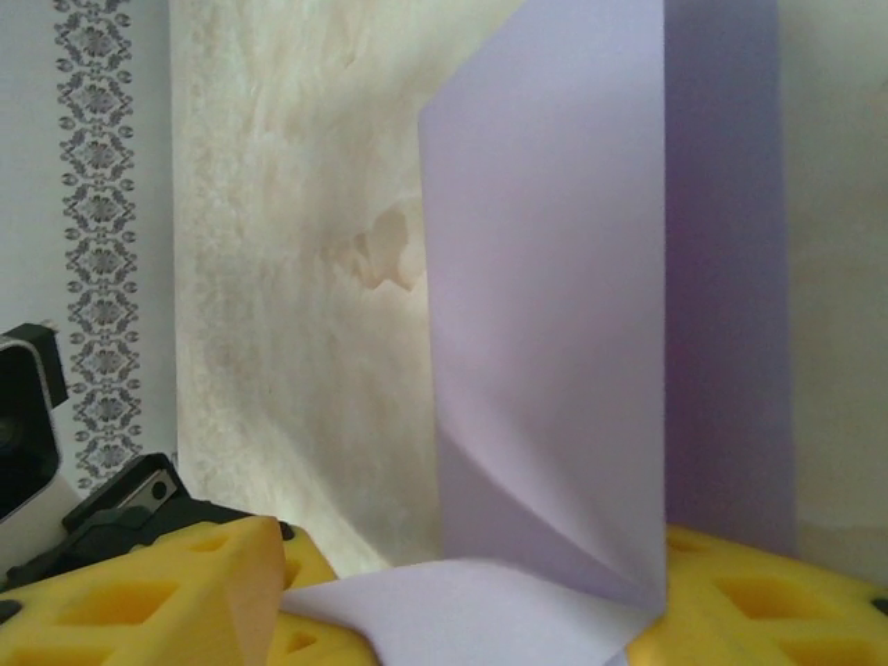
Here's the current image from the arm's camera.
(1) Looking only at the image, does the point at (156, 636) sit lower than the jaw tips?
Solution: Yes.
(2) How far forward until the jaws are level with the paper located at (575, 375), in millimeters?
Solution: The paper located at (575, 375) is 10 mm ahead.
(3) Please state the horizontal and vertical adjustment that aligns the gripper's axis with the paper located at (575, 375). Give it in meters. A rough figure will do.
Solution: Go 0.02 m to the right and 0.03 m up.
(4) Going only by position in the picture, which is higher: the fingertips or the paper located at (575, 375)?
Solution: In the picture, the paper located at (575, 375) appears higher than the fingertips.
